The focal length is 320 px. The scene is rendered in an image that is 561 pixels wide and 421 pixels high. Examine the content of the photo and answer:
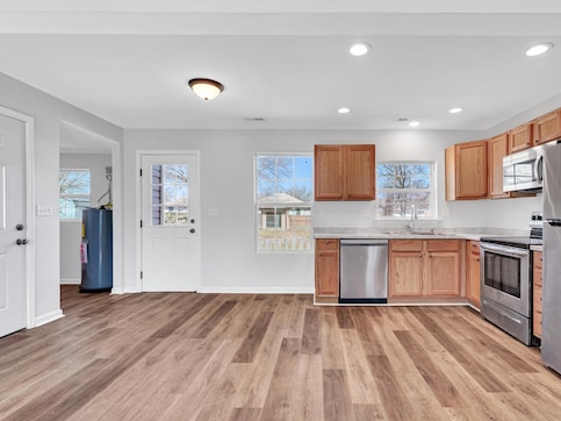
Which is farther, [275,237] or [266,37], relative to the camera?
[275,237]

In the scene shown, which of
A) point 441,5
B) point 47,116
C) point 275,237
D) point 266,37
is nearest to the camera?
point 441,5

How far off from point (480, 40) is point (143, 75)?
291 centimetres

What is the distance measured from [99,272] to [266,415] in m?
4.27

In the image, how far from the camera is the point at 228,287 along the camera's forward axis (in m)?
4.94

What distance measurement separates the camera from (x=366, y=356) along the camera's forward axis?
2.55m

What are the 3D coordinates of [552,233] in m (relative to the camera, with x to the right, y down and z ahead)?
(2.03, 0.17, 2.14)

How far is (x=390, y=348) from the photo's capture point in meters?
2.68

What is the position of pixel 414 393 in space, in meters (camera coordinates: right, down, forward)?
(0.88, 1.20, 1.96)

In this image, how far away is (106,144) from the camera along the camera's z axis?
5.32 m

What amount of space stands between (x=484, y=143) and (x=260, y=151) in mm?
3200

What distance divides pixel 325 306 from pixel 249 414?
2.36m

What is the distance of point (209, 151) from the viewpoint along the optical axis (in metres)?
5.04

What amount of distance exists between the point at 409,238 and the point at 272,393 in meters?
2.73

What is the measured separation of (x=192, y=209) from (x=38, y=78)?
2310 mm

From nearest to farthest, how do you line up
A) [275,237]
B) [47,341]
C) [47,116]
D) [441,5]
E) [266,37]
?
[441,5]
[266,37]
[47,341]
[47,116]
[275,237]

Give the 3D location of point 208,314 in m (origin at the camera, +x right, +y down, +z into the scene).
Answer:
(-0.83, 1.24, 3.86)

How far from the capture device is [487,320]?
3277mm

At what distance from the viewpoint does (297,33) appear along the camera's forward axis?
2.05m

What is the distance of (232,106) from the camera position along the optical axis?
3.97 m

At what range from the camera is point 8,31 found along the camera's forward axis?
7.30ft

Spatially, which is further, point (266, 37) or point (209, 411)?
point (266, 37)

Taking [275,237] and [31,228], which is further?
[275,237]
